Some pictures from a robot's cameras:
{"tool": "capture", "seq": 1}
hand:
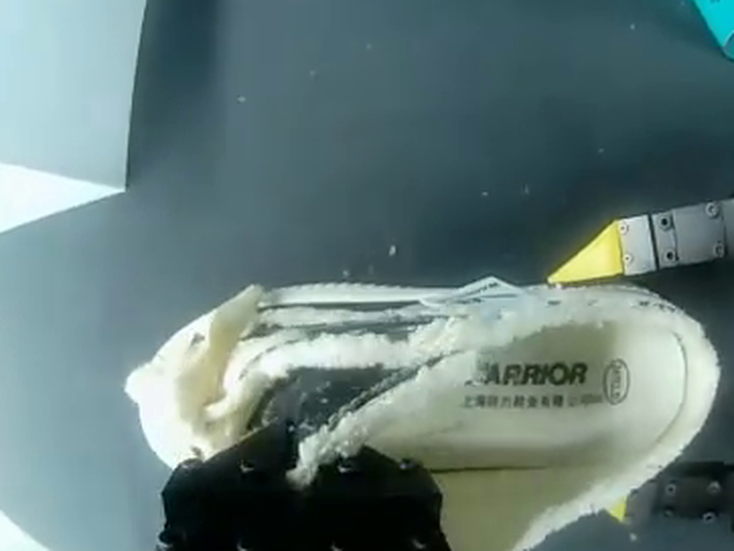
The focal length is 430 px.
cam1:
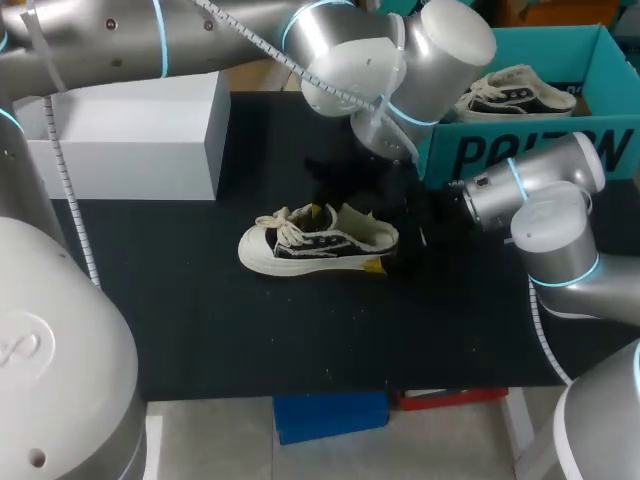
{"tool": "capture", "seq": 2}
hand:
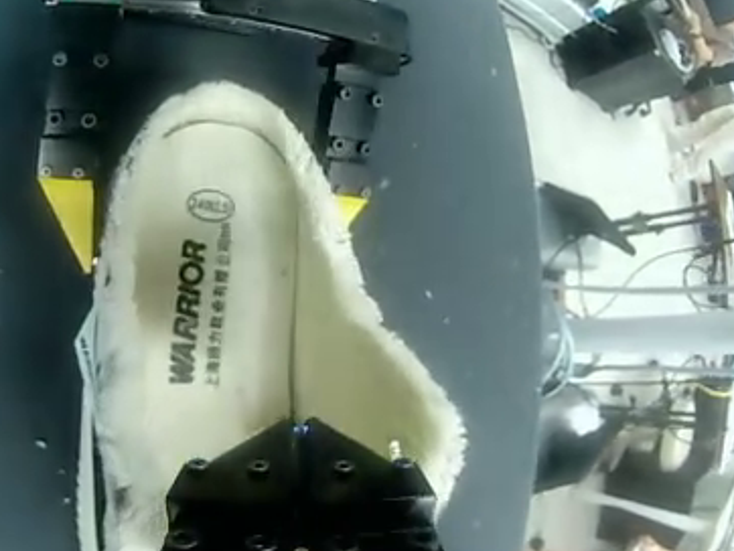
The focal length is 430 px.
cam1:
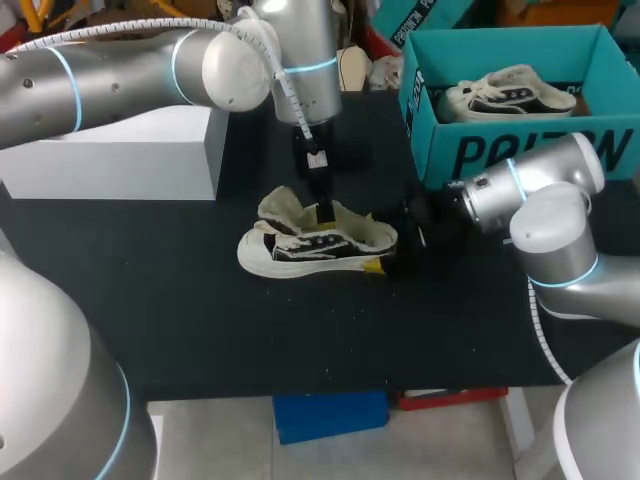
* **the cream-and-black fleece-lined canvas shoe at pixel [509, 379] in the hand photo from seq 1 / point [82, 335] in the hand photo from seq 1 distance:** 30.2 centimetres
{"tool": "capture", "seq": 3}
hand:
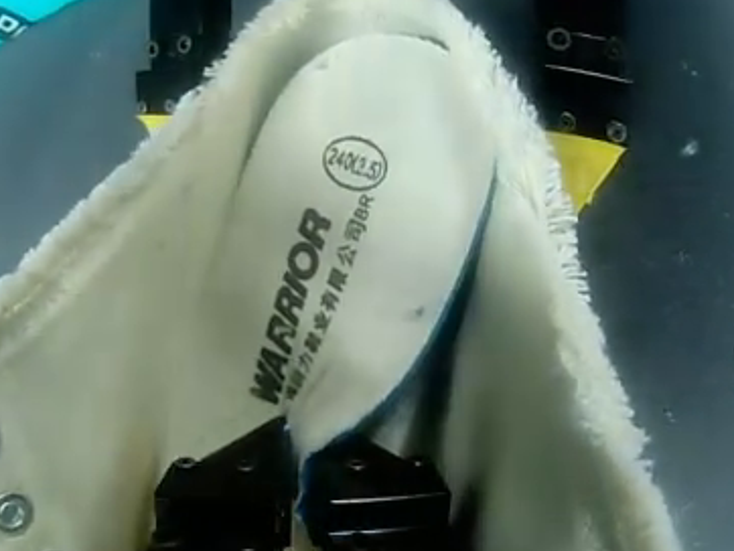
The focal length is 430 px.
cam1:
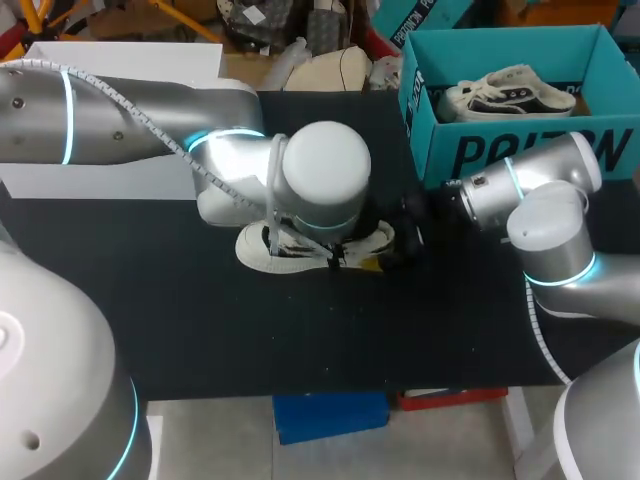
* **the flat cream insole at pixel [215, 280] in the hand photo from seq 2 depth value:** 14.3 centimetres
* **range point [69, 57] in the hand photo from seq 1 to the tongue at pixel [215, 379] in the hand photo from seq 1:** 24.3 centimetres
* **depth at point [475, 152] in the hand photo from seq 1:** 19.5 centimetres
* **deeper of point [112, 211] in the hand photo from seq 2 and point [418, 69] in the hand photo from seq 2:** Point [418, 69] in the hand photo from seq 2
